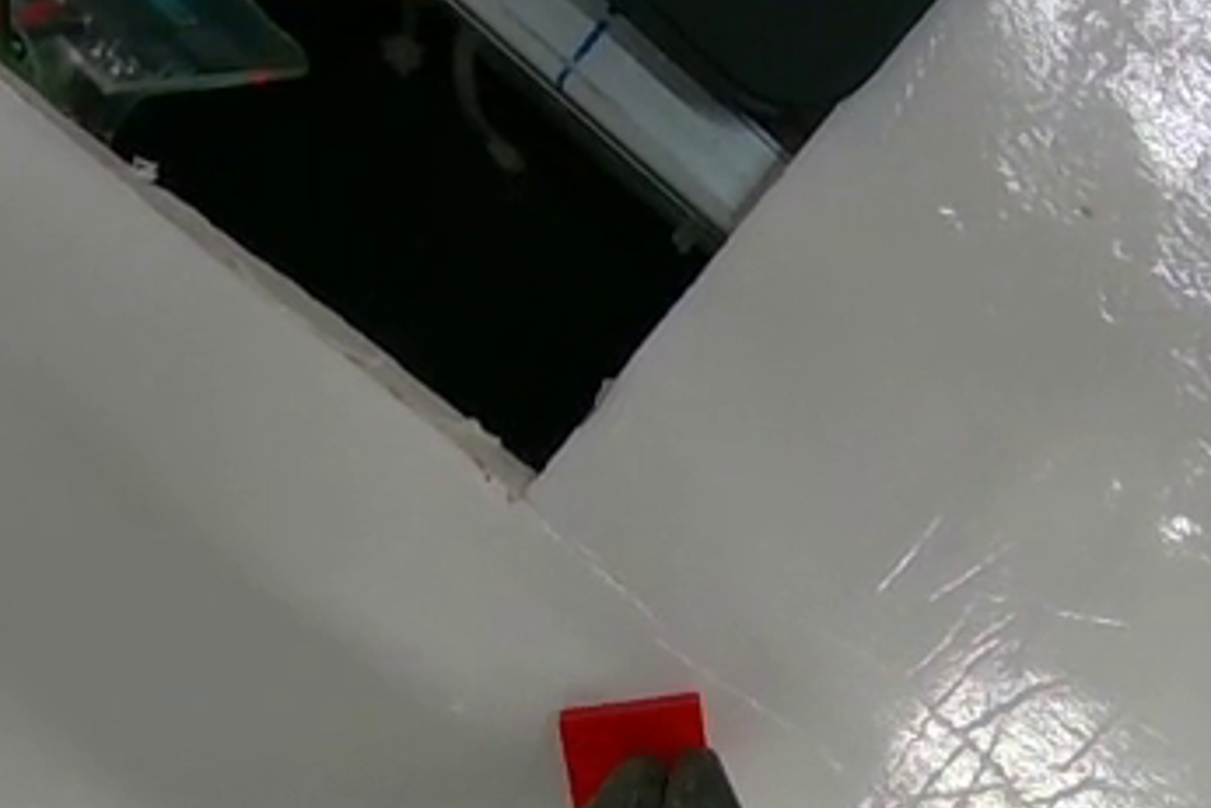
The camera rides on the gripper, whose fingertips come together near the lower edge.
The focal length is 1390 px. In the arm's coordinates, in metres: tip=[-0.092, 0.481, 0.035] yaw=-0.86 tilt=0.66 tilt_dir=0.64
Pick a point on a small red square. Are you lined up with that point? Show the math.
Small red square: pixel (638, 725)
Spot straight below the gripper: (670, 752)
Error right in the picture ≈ -0.004 m
Error up in the picture ≈ 0.003 m
Picture right, in the arm's axes = (cos(yaw), sin(yaw)) = (cos(-0.86), sin(-0.86)) = (0.652, -0.758)
Picture up, in the arm's axes = (-sin(yaw), cos(yaw)) = (0.758, 0.652)
Move = error right × picture right + error up × picture up = -0.004 × (0.652, -0.758) + 0.003 × (0.758, 0.652) = (0.000, 0.005) m
Target = tip + move = (-0.092, 0.481) + (0.000, 0.005) = (-0.092, 0.486) m
Length of the move = √(0.000² + 0.005²) = 0.005 m
Lined up (within 0.02 m)? 0.005 < 0.02, so yes
